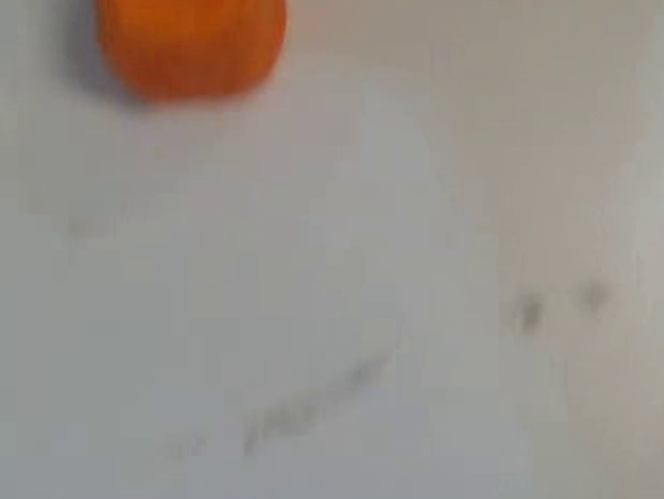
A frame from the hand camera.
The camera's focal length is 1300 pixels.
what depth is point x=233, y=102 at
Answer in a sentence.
The depth of point x=233, y=102 is 0.408 m.
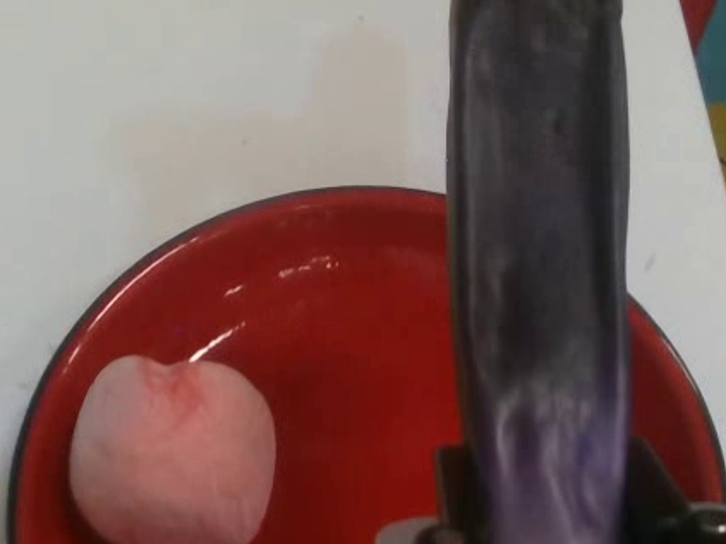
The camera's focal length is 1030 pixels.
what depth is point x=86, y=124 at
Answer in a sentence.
The depth of point x=86, y=124 is 0.476 m.
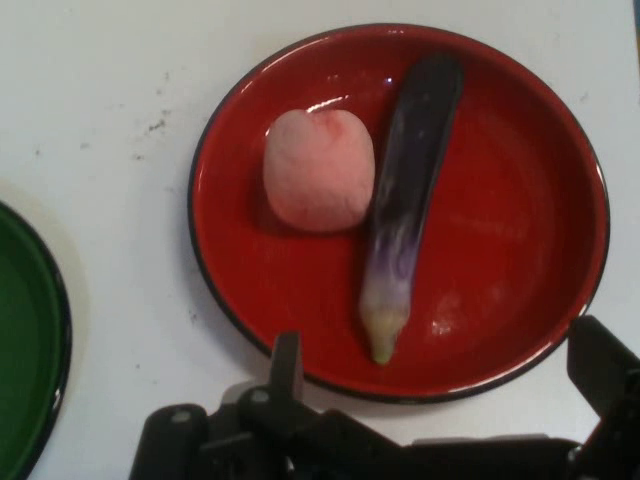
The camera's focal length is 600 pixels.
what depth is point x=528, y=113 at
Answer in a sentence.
The depth of point x=528, y=113 is 0.389 m.
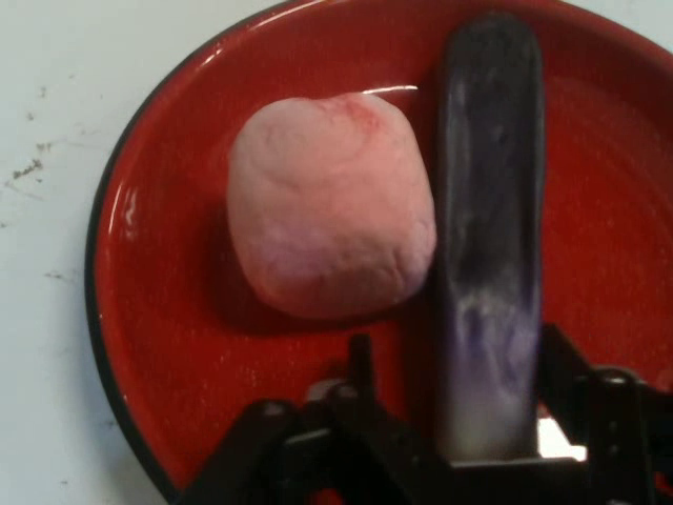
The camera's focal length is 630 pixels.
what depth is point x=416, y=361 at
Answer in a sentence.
The depth of point x=416, y=361 is 0.216 m.
